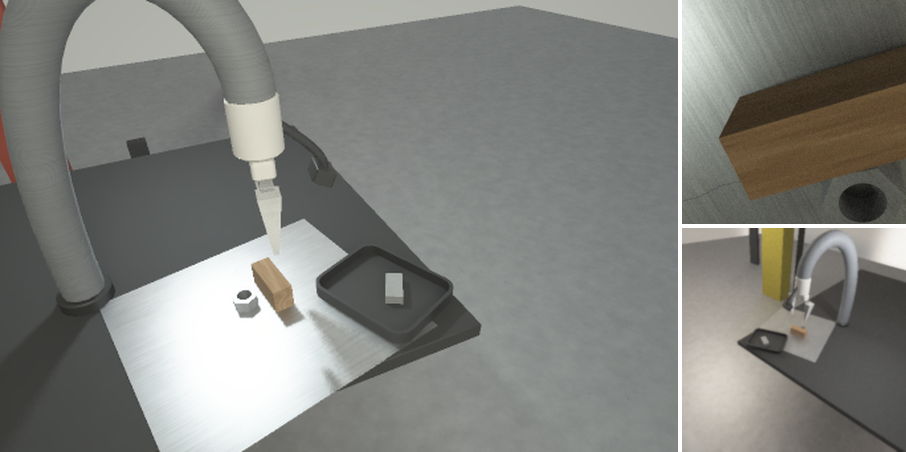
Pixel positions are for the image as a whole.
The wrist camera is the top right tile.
> How far away from the viewer does the block @ (836, 123) sit? Roughly is fine.
18 cm
> Point (738, 93) vs point (784, 151): how much deeper into the scene is the first? Roughly is fine.
4 cm
> how far apart point (770, 51) and point (835, 119)
Roughly is fine.
5 cm
> The block @ (836, 123) from point (857, 212), distance? Roughly is fine.
8 cm
> How far back from the lens is point (857, 212)? Roughly is fine.
24 cm
